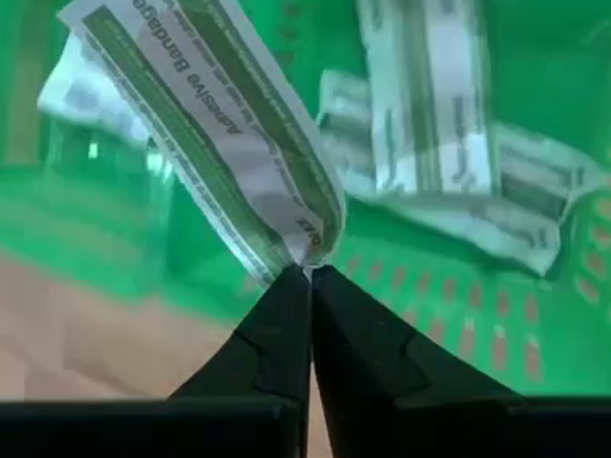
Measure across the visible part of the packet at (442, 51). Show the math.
Actual size ≈ 3.4 cm
Opposite edges: (366, 60), (486, 47)
Apparent size = √((486 - 366)² + (60 - 47)²) = 121 px
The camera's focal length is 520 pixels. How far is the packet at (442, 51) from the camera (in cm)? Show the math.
Distance = focal length × actual size / apparent size = 520 × 3.4 / 121 = 14.6 cm
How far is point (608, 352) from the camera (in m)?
0.114
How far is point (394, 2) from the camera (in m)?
0.155
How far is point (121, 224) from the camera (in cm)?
17.9
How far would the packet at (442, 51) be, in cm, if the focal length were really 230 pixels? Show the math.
Distance = focal length × actual size / apparent size = 230 × 3.4 / 121 = 6.5 cm
